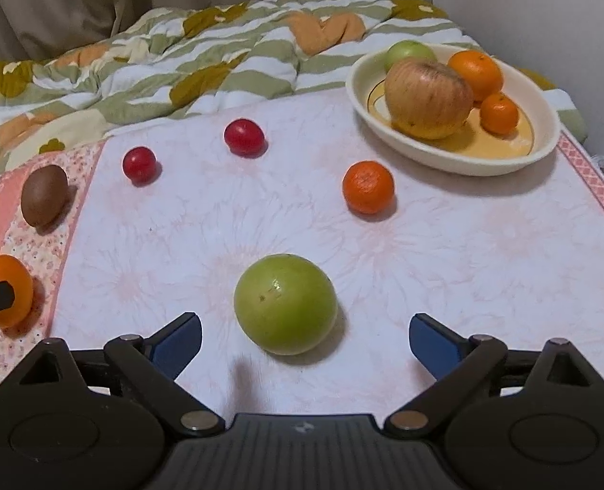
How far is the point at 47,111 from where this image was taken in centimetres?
72.3

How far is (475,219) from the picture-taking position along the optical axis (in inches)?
9.27

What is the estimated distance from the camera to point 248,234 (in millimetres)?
247

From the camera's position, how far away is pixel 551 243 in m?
0.216

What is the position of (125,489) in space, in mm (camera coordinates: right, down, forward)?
(-25, 36, 38)

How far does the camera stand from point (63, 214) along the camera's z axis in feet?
0.925

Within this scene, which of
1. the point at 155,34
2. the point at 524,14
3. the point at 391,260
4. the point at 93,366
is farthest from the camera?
the point at 155,34

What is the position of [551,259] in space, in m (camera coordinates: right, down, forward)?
(0.177, 0.012, 0.209)

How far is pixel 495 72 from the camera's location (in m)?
0.277

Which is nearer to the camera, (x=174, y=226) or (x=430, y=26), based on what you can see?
(x=174, y=226)

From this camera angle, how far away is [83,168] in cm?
31.7

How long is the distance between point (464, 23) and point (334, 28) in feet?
1.798

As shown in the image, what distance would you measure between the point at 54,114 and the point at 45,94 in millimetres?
119

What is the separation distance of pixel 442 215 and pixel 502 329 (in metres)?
0.092

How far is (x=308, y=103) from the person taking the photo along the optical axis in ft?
1.088

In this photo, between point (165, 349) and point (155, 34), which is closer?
point (165, 349)

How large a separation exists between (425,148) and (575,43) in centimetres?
74.5

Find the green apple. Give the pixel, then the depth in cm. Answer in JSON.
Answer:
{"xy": [285, 304], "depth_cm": 16.3}
